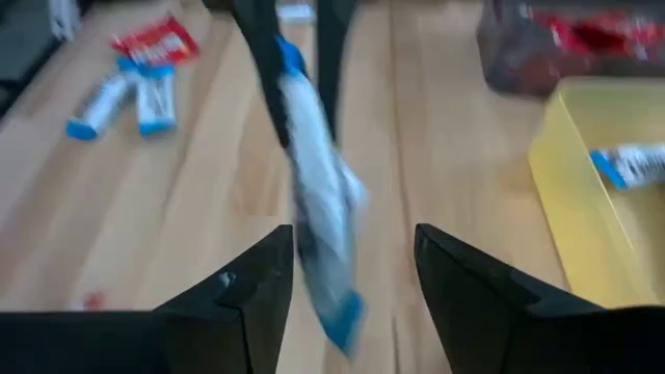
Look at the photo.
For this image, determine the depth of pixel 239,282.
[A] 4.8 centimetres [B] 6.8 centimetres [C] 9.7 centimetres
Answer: B
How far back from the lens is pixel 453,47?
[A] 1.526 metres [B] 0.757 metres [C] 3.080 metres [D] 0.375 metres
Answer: D
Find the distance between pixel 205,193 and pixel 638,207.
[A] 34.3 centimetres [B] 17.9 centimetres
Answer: A
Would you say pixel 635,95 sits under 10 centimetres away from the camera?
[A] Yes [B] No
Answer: B
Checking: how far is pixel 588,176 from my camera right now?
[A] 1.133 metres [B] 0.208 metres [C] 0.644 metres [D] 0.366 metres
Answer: B
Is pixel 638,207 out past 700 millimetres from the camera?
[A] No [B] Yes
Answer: A
